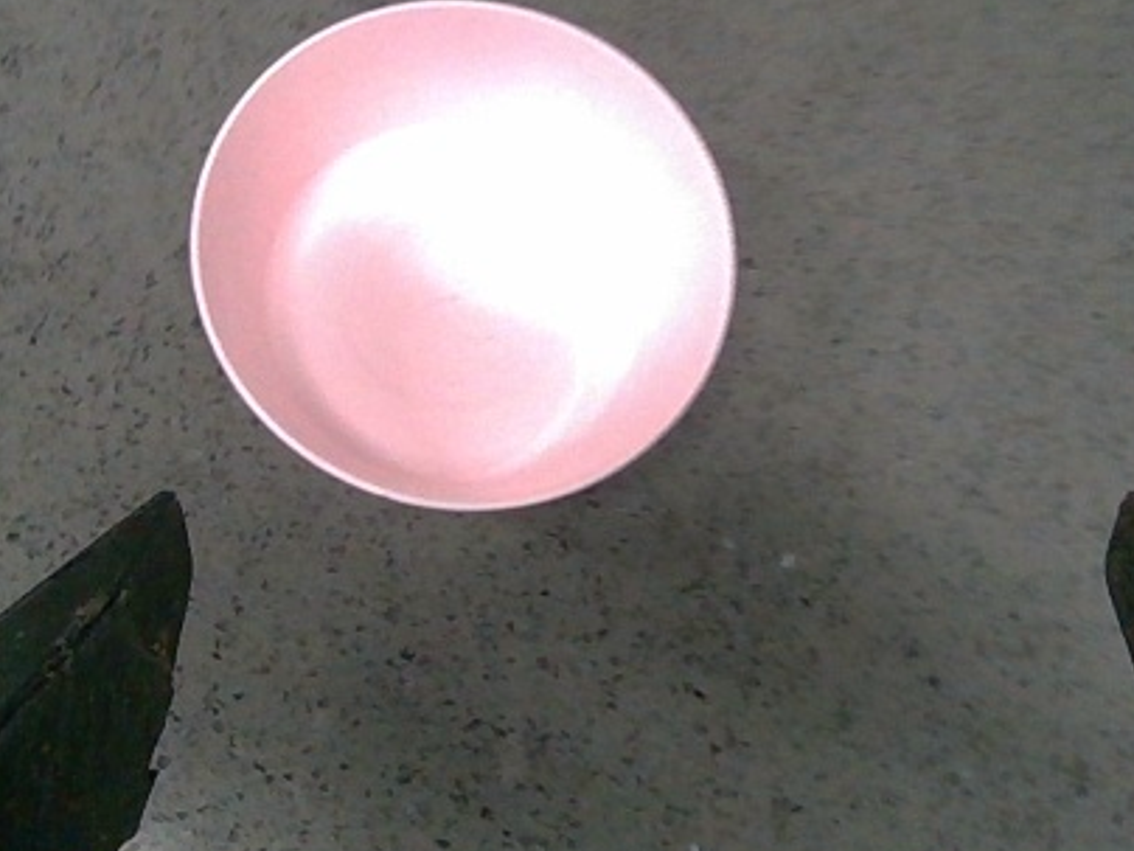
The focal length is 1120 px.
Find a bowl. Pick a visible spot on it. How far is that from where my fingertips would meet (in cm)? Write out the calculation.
Where the fingertips would meet: at (625, 523), depth ≈ 10.0 cm
Bowl: at (467, 251), depth ≈ 29.2 cm
Ahead = object depth − fingertip depth = 29.2 − 10.0 = 19.2 cm
Right of the fingertips ≈ -2.6 cm
Down from the fingertips ≈ -2.8 cm
Total distance = √(ahead² + right² + down²) = √(19.2² + (-2.6)² + (-2.8)²) = 19.6 cm
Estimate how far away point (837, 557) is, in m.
0.279
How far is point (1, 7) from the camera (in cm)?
29.8
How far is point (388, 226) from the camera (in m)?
0.290
